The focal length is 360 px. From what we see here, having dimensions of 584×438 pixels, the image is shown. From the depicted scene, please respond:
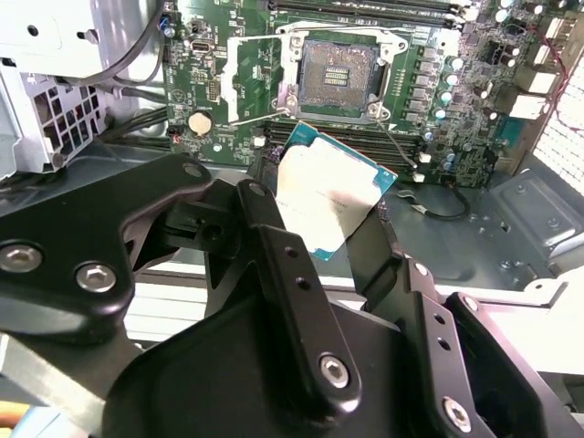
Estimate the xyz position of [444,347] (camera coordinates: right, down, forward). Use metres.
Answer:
(0.037, 0.031, 0.085)

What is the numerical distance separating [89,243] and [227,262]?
4.8 cm

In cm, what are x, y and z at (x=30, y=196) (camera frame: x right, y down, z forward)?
(-19.8, -1.5, 27.1)

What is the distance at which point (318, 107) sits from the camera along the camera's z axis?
31.0 centimetres

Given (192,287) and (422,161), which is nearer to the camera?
(192,287)

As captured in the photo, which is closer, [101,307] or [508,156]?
[101,307]

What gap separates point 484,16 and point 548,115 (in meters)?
0.09

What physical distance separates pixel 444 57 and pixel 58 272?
0.31m

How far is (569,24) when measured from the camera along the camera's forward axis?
25.4cm

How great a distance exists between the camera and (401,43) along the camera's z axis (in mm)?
278

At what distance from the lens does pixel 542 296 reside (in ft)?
0.74

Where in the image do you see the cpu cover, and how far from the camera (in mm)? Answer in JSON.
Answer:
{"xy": [230, 80], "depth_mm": 300}

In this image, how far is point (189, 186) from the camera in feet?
0.33

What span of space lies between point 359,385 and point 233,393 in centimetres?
2.2

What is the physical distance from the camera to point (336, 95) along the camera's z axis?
30.2 centimetres

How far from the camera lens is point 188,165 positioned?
4.24 inches

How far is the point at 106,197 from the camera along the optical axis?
83mm

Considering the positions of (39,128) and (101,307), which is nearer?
(101,307)
